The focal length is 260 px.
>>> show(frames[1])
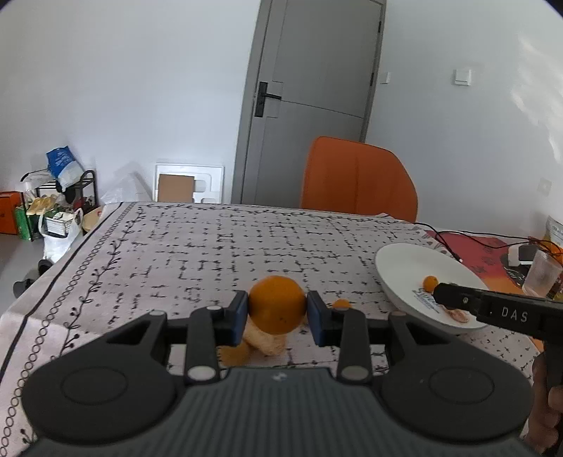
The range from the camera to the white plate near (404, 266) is 38.1 centimetres.
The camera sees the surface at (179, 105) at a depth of 143.7 centimetres.
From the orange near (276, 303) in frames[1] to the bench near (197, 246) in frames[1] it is 26.6 centimetres.
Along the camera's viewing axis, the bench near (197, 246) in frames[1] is 37.5 centimetres out.
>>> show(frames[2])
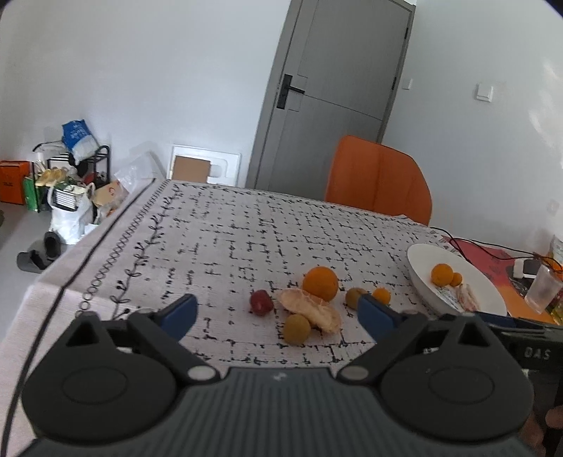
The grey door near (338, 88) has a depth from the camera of 154.0 centimetres.
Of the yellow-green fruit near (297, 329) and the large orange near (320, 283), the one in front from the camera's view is the yellow-green fruit.
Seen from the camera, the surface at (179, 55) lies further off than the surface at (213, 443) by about 124.9 centimetres.
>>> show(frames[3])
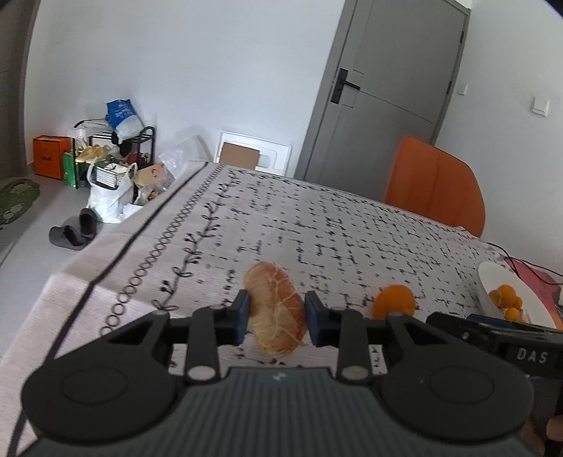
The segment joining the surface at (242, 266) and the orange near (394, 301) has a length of 14.6 centimetres.
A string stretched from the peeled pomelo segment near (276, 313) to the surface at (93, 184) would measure 166.5 centimetres.
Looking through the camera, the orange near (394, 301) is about 21.6 centimetres away.
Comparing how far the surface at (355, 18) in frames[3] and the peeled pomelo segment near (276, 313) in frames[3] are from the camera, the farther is the surface at (355, 18) in frames[3].
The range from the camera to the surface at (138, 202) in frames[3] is 145.1 centimetres.
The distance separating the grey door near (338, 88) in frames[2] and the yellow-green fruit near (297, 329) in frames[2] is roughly 174.3 centimetres.
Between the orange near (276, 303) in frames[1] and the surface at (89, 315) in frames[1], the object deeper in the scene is the surface at (89, 315) in frames[1].
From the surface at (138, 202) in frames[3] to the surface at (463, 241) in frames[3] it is 162.6 centimetres.
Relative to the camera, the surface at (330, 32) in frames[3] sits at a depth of 123.1 centimetres.
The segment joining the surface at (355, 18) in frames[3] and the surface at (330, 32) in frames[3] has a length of 20.2 centimetres.
